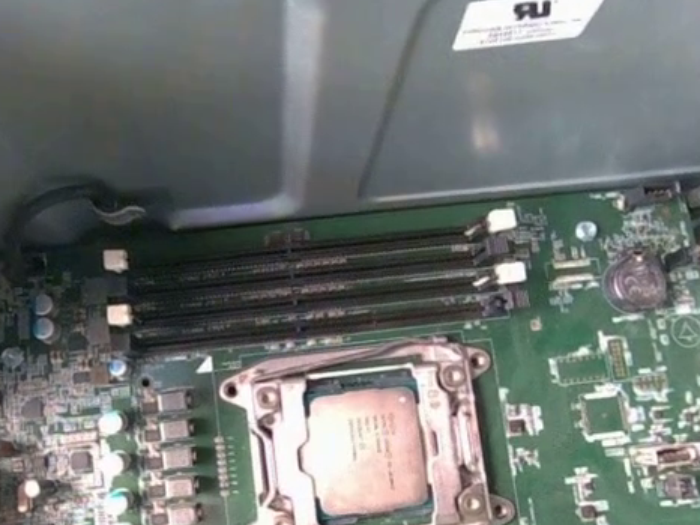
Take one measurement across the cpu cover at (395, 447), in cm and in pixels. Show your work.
Physical span ≈ 8.4 cm
Edges: (252, 463), (479, 439)
Span in the image = √((479 - 252)² + (463 - 439)²) = 228 px
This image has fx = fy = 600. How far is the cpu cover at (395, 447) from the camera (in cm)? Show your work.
Distance = focal length × physical span / span in the image = 600 × 8.4 / 228 = 22.1 cm
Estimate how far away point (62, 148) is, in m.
0.169
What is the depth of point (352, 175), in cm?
20.3
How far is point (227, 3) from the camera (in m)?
0.120
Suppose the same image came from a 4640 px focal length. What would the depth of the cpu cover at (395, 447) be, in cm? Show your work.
Distance = focal length × physical span / span in the image = 4640 × 8.4 / 228 = 170.9 cm
